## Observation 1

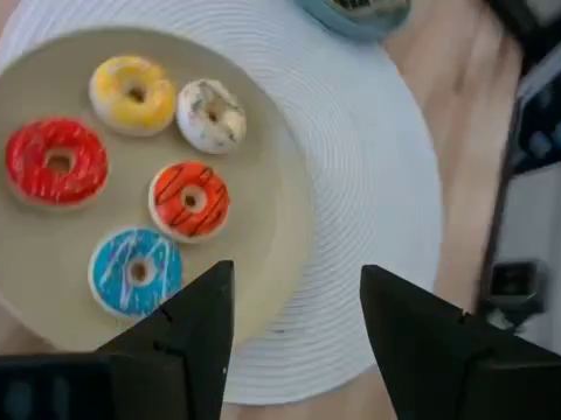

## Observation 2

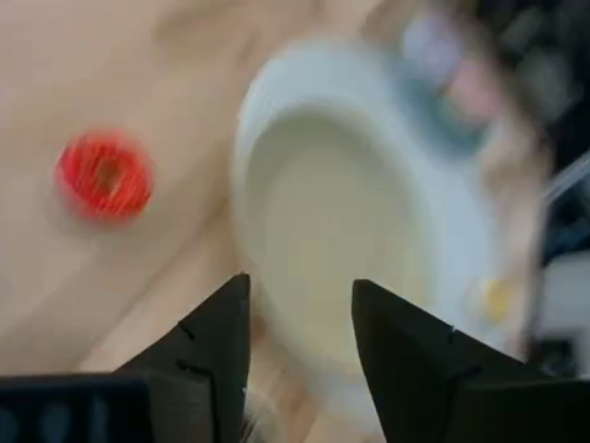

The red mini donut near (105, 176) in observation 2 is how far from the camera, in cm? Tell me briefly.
Estimated at 19.1 centimeters.
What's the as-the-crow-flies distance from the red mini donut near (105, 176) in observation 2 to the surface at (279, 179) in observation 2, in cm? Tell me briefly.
The distance is about 10.4 centimeters.
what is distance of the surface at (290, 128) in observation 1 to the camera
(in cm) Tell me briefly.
Depth: 27.7 centimeters.
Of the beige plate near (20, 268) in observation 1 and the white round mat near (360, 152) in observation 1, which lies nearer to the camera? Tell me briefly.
The beige plate is closest.
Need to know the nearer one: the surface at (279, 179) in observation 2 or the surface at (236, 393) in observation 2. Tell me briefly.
The surface at (236, 393) in observation 2 is nearer the lens.
